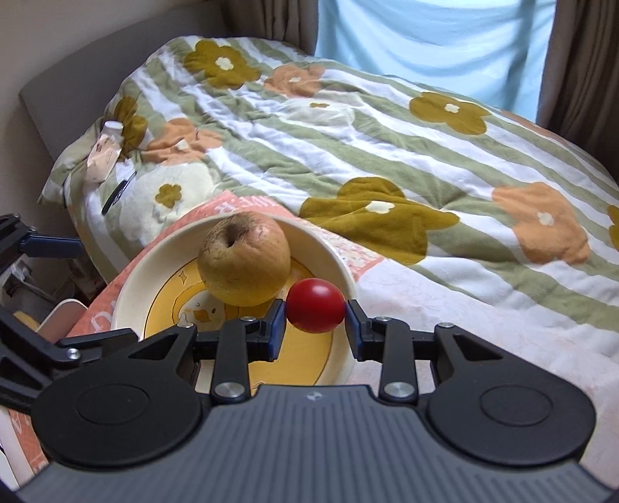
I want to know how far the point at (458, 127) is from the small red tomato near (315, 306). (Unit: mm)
About 813mm.
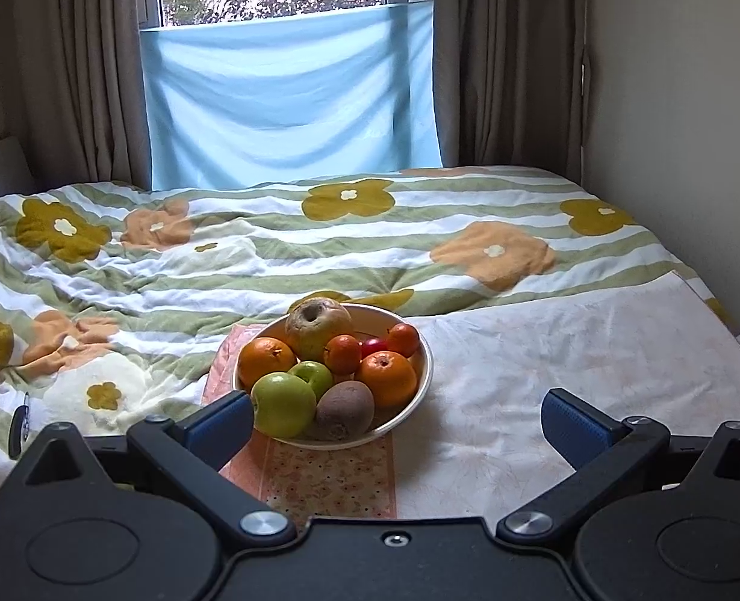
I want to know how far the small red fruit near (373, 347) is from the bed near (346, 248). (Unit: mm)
About 637mm.
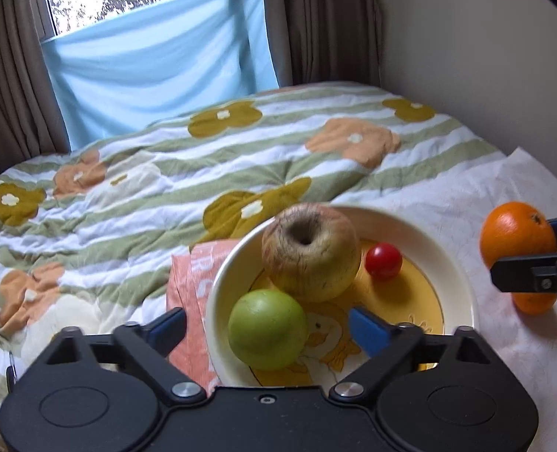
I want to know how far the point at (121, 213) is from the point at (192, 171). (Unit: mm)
About 227mm.
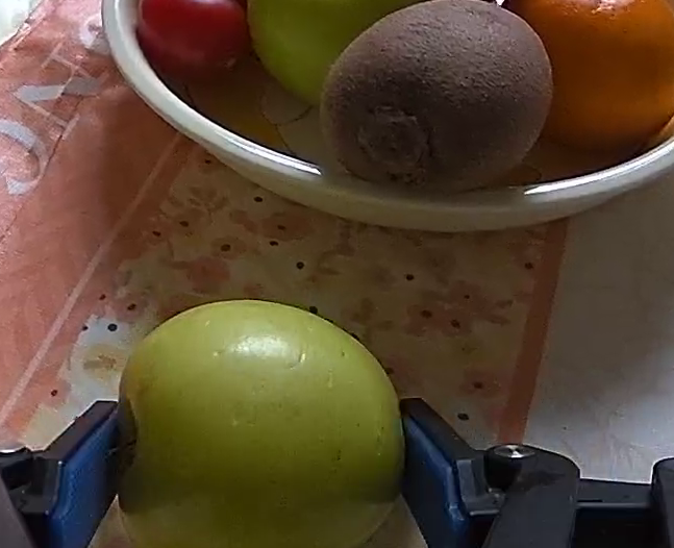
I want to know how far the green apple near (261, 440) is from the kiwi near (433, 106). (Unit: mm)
About 79mm.
